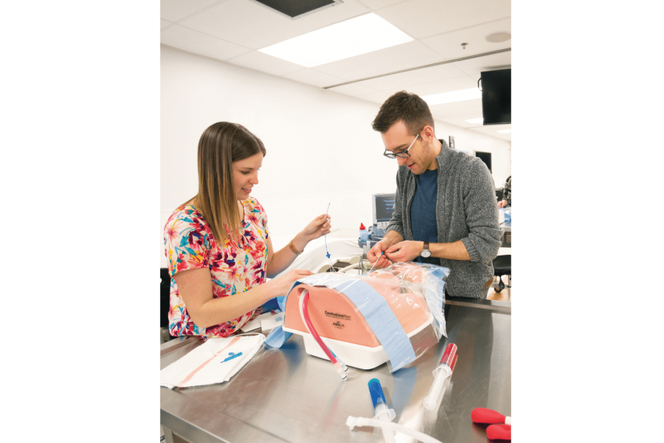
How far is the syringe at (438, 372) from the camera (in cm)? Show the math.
Opposite edges: (455, 344), (425, 407)
Physical span ≈ 16.6 cm
Span in pixels = sqrt((455 - 425)^2 + (407 - 344)^2) = 70 px
Focal length ≈ 370 px
Distance from the camera = focal length * physical span / span in pixels = 370 * 16.6 / 70 = 87.7 cm
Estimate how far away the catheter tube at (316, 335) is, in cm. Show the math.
Opposite edges: (302, 291), (333, 364)
Physical span ≈ 20.4 cm
Span in pixels = sqrt((333 - 302)^2 + (364 - 291)^2) = 79 px
Distance from the camera = focal length * physical span / span in pixels = 370 * 20.4 / 79 = 95.5 cm
